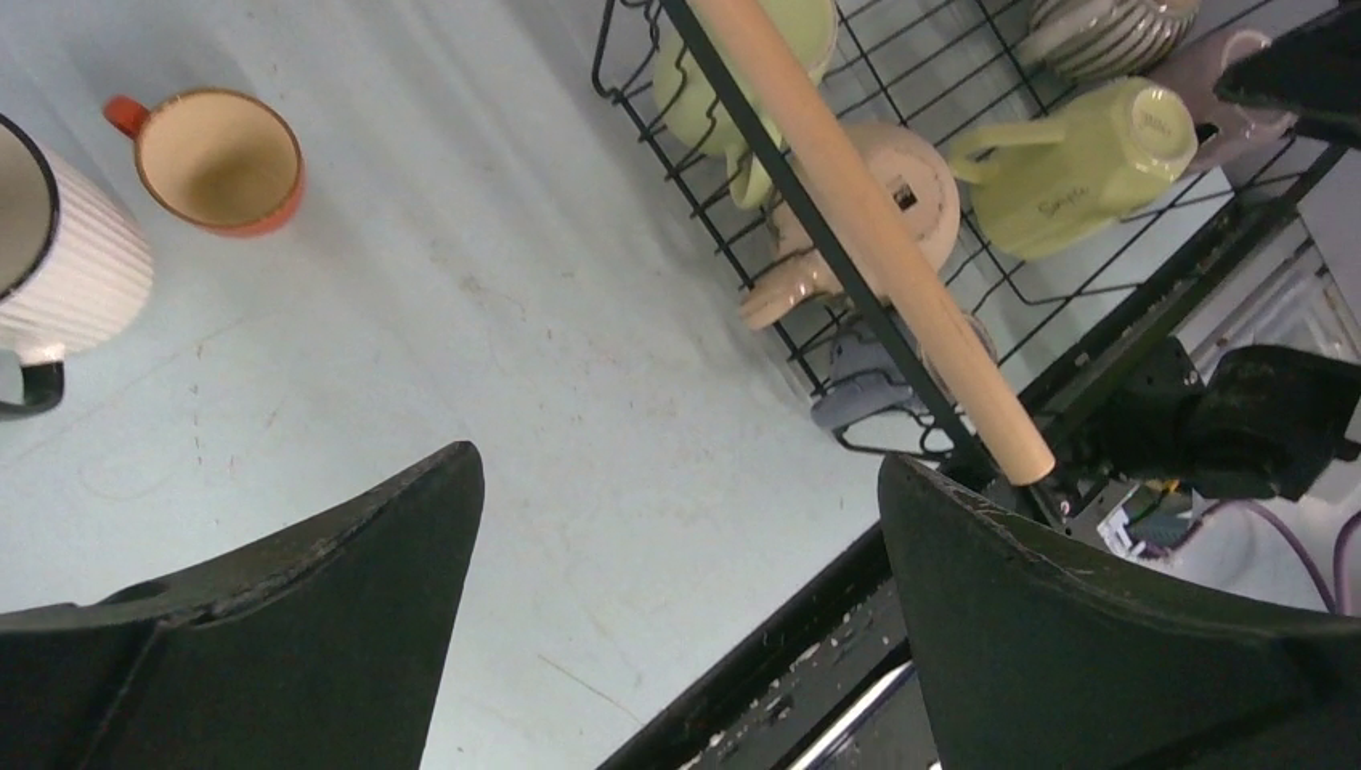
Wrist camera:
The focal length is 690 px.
To slide the orange-red cup at <214, 143> away from the yellow-green cup at <1084, 164>, which way do I push it, right or left, from the camera's view? Answer: left
If the camera had to face the dish rack at <928, 72> squarely, which way would it rotate, right or left? Answer: right
If I put my fingers on the right side of the yellow-green cup at <1084, 164>, from the camera's view, are they between the yellow-green cup at <1084, 164> and the orange-red cup at <214, 143>? Answer: no
